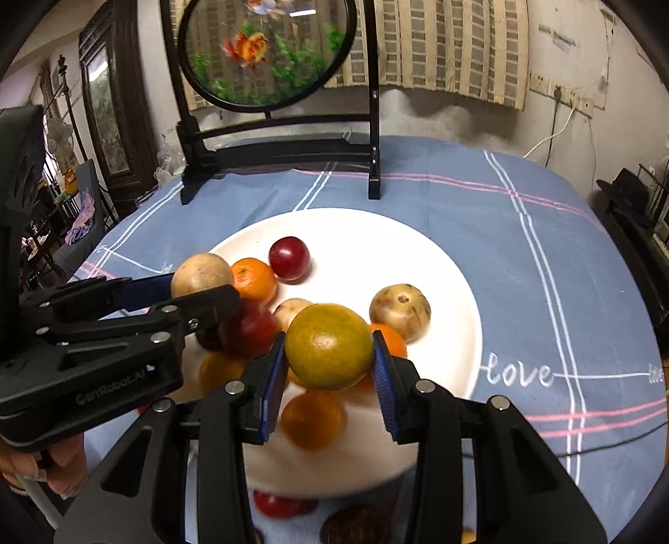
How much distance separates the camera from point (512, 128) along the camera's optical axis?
0.689m

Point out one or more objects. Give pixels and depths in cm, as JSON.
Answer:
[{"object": "red plum", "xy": [289, 258], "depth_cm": 22.1}, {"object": "brownish fruit", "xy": [400, 312], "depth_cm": 17.1}]

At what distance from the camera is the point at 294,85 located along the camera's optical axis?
1.018 feet

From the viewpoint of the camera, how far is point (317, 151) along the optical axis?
0.385 meters

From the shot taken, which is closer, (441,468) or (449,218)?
(441,468)

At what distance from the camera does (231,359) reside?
0.509ft

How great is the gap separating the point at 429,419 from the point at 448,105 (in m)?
1.040

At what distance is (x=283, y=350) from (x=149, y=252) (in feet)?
1.071

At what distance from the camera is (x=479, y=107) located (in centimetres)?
69.5

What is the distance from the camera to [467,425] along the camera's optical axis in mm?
61

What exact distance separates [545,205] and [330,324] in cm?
40.1

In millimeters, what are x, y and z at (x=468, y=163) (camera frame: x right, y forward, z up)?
(244, 381, 195)

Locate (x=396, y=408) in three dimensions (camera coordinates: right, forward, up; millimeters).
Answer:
(20, 68, -41)

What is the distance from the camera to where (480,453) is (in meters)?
0.054

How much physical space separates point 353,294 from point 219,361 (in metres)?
0.124

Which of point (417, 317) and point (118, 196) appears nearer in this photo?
point (417, 317)

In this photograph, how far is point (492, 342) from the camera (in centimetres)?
17.7

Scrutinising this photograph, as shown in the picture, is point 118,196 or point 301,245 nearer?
point 301,245
